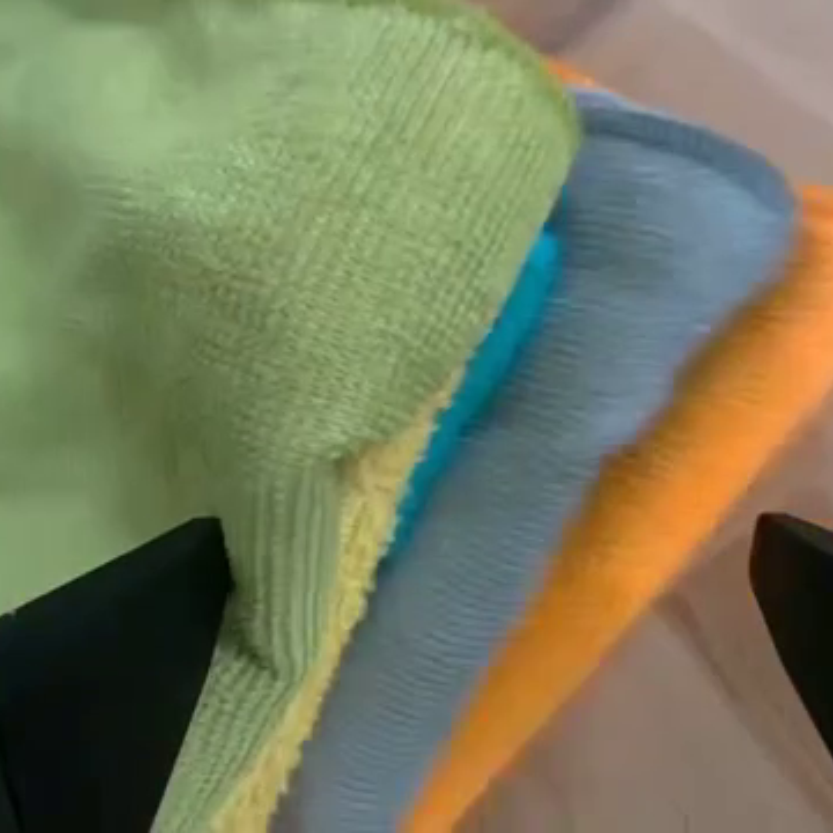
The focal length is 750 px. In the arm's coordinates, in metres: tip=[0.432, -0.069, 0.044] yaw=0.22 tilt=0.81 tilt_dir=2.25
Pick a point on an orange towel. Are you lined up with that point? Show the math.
Orange towel: at (755, 385)
Going straight down, the gripper lands at: (511, 552)
Error right in the image ≈ 0.037 m
Error up in the image ≈ 0.029 m
Image right, in the arm's axes = (cos(yaw), sin(yaw)) = (cos(0.22), sin(0.22)) = (0.976, 0.218)
Image up, in the arm's axes = (-sin(yaw), cos(yaw)) = (-0.218, 0.976)
Move = error right × image right + error up × image up = 0.037 × (0.976, 0.218) + 0.029 × (-0.218, 0.976) = (0.030, 0.036) m
Target = tip + move = (0.432, -0.069) + (0.030, 0.036) = (0.462, -0.033) m
Distance to move = √(0.030² + 0.036²) = 0.047 m
Lined up (within 0.02 m)? 0.047 ≥ 0.02, so no
